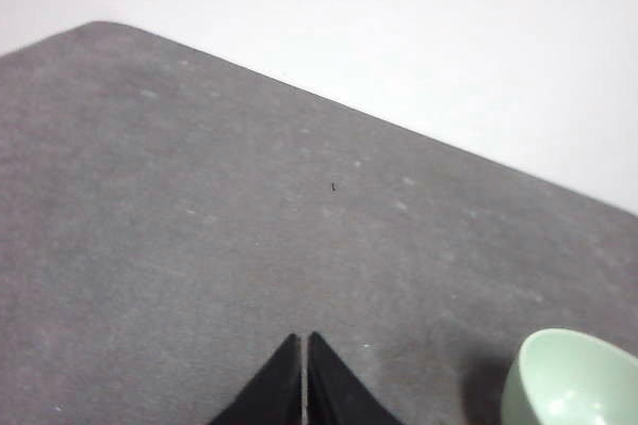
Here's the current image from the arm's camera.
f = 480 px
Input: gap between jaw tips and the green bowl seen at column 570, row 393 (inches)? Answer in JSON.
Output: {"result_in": 10}
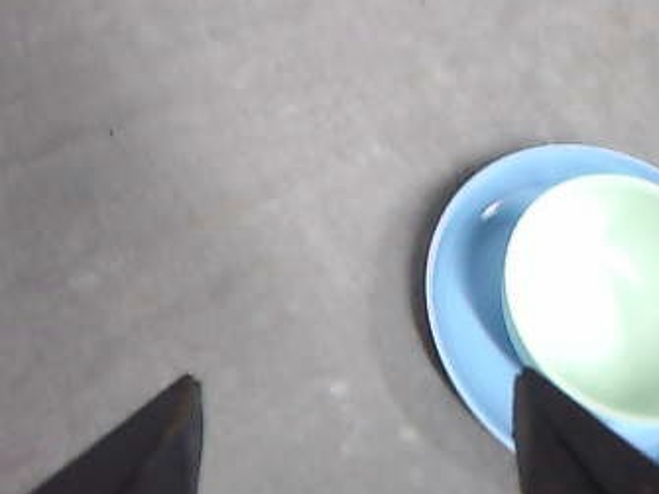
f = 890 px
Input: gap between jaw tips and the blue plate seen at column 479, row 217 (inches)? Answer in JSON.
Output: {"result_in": 16}
